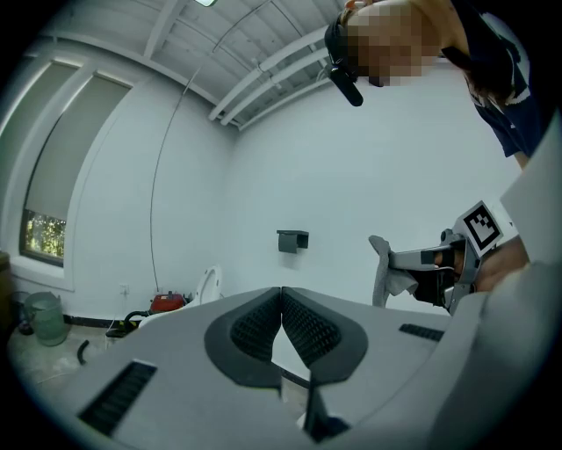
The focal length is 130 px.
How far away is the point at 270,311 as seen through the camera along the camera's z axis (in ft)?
0.305

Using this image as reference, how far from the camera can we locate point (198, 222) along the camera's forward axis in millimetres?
1428

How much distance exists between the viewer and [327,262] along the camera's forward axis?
29.89 inches

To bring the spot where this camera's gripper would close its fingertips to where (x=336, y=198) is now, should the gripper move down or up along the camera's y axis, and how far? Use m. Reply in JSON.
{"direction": "up", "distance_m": 0.210}

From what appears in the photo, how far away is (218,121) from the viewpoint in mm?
1661

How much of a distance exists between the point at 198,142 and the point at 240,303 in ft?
6.761

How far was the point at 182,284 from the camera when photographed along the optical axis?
1.198 m

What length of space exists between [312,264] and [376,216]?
0.473m

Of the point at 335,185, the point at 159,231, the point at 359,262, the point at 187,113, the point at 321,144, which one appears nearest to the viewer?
the point at 359,262

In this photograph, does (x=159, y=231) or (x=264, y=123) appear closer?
(x=159, y=231)

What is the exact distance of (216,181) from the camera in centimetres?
163.4

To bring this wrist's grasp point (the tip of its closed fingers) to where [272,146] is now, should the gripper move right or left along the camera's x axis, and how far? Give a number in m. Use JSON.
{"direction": "left", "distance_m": 0.096}

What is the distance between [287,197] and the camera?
1.033m

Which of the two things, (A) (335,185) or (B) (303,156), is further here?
(B) (303,156)

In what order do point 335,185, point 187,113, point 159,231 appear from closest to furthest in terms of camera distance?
point 335,185 < point 159,231 < point 187,113

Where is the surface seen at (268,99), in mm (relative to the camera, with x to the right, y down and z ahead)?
(-193, -1873, 1593)

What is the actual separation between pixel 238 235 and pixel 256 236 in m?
0.273

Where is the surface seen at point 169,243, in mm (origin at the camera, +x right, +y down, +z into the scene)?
(-1184, 224, 1159)

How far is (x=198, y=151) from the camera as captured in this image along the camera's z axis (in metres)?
1.446

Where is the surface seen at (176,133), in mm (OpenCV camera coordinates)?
(-1293, -1116, 1215)

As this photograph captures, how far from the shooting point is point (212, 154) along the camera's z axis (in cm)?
159.6

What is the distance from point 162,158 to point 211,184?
66.2 centimetres

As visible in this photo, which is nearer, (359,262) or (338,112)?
(359,262)

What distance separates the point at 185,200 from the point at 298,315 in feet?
5.548

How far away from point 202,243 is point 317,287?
134.6 centimetres

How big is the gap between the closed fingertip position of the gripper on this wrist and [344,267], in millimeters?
710

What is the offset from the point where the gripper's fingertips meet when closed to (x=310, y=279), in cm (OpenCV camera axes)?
(17.8, 30.8, 68.3)
